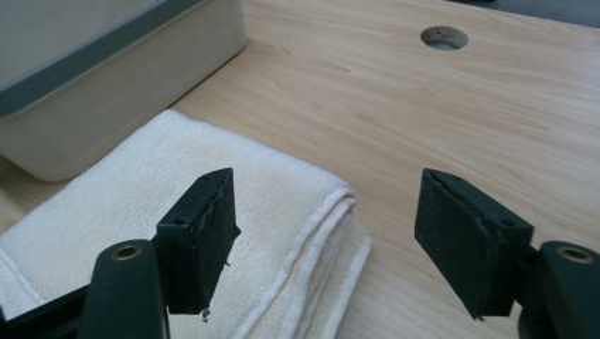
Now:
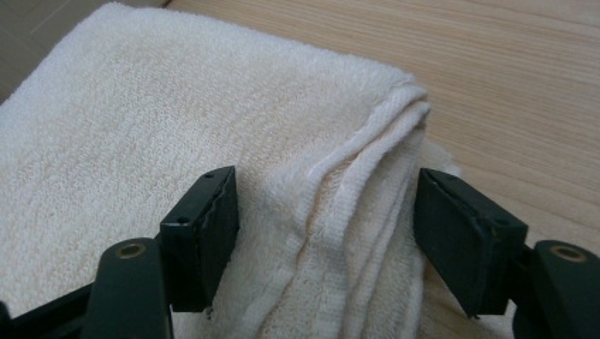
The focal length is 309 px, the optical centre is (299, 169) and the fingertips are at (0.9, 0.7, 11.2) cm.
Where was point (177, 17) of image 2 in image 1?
[219, 132]
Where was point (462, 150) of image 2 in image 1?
[375, 228]
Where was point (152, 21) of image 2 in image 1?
[202, 132]
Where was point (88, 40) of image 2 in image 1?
[160, 137]
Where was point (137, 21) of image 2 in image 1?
[193, 130]
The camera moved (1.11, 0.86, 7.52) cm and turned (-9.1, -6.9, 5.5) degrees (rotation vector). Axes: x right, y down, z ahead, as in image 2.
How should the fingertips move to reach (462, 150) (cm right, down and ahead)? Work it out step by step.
Same point in image 1: (375, 228)
Lens distortion: small
Corrected for the turn = (375, 228) rotated by (9.1, 6.9, -5.5) degrees = (417, 170)
Disparity in x = 417 − 462 = -45 px
Pixels from centre = 417 − 299 = 118 px
Depth = (focal length × move right − pixels from centre × move ahead) / disparity = (309 × 1.11 − 118 × 7.52) / (-45) = (342.99 − 887.36) / (-45) = -544.37 / (-45) = 12.1 cm
Right of the camera = (x − centre x) × depth / focal length = (462 − 299) × 12.1 / 309 = 6.4 cm
Down from the camera = (y − centre y) × depth / focal length = (150 − 169) × 12.1 / 309 = -0.7 cm
From the fingertips = (right, down, depth) − fingertips = (6.4, -0.7, 12.1) − (0.9, 0.7, 11.2) = (5.5, -1.4, 0.9) cm
Between the fingers? no
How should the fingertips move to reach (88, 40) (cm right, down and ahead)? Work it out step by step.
Same point in image 1: (160, 137)
Lens distortion: small
Corrected for the turn = (160, 137) rotated by (9.1, 6.9, -5.5) degrees = (195, 100)
Disparity in x = 195 − 88 = 107 px
Pixels from centre = 195 − 299 = -104 px
Depth = (focal length × move right − pixels from centre × move ahead) / disparity = (309 × 1.11 − (-104) × 7.52) / 107 = (342.99 − (-782.08)) / 107 = 1125.07 / 107 = 10.5 cm
Right of the camera = (x − centre x) × depth / focal length = (88 − 299) × 10.5 / 309 = -7.2 cm
Down from the camera = (y − centre y) × depth / focal length = (40 − 169) × 10.5 / 309 = -4.4 cm
From the fingertips = (right, down, depth) − fingertips = (-7.2, -4.4, 10.5) − (0.9, 0.7, 11.2) = (-8.1, -5.1, -0.7) cm
Between the fingers? no
